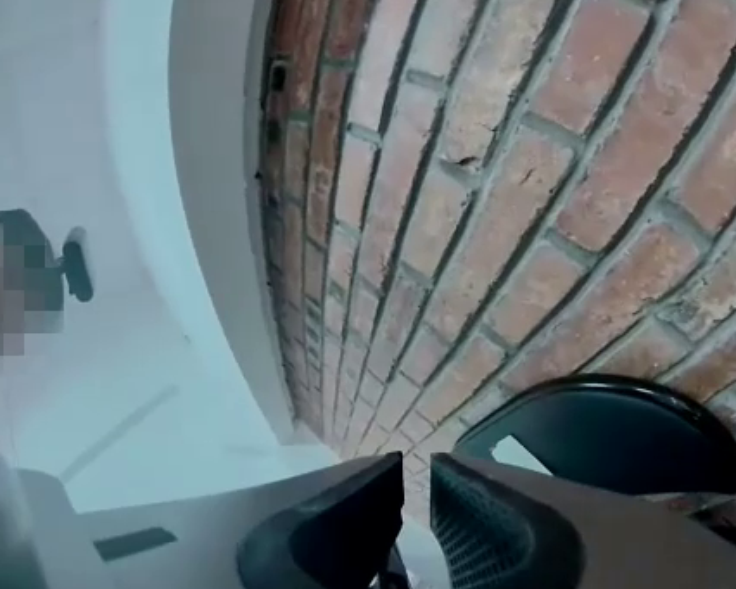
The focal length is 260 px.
The surface at 287,294 is at a depth of 0.544 m.
The surface at 526,287 is at a depth of 0.203 m.
The surface at 311,223 is at a depth of 0.380 m.
The surface at 545,102 is at a depth of 0.137 m.
The surface at 268,301 is at a depth of 0.596 m.
